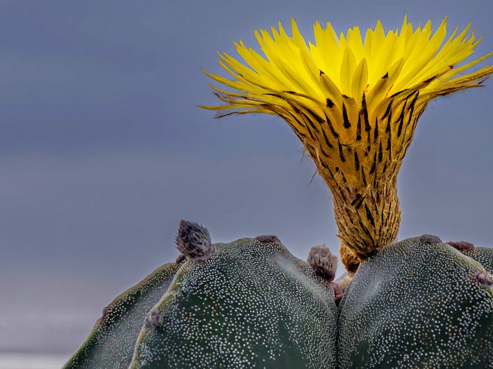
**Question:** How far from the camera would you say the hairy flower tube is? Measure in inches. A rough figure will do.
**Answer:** 6in

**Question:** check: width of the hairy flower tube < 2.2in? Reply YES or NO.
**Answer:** YES

